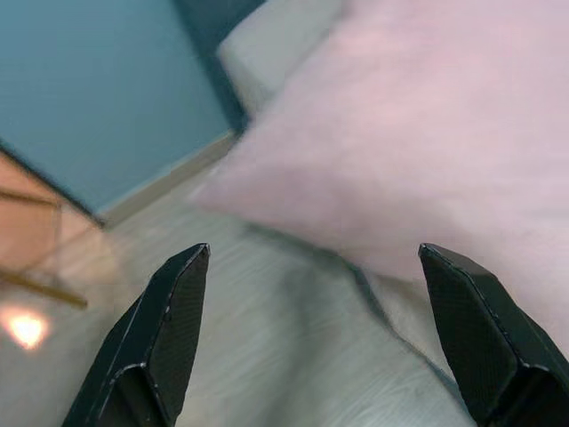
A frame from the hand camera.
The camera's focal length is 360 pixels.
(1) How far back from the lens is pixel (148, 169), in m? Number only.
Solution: 0.946
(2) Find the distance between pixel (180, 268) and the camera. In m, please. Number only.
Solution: 0.091
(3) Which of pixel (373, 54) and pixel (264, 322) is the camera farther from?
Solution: pixel (264, 322)
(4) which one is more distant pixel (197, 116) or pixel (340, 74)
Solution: pixel (197, 116)
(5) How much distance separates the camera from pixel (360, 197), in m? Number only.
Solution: 0.273
